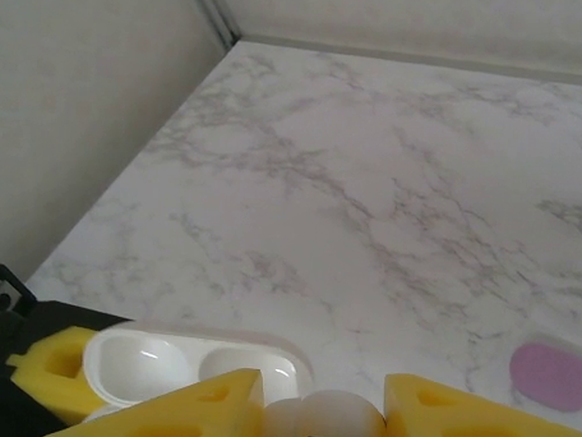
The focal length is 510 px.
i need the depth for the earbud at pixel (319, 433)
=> 8.2 centimetres, roughly.
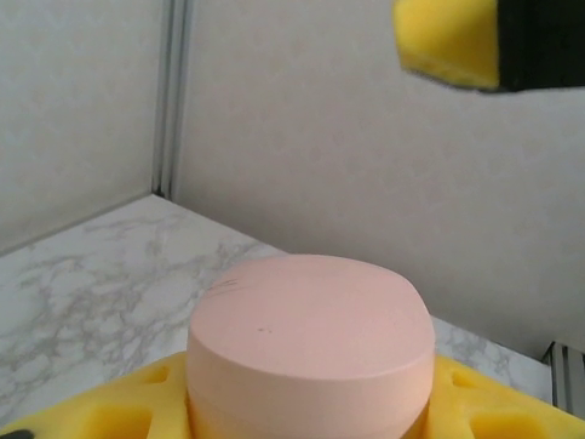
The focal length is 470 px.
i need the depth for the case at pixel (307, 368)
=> 5.7 centimetres, roughly.
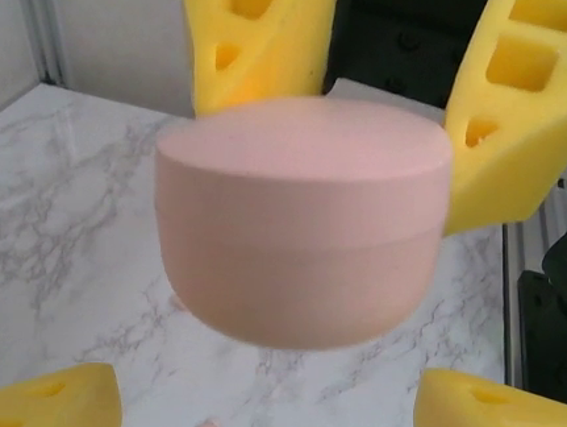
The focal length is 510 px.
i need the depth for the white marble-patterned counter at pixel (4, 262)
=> 51.7 centimetres, roughly.
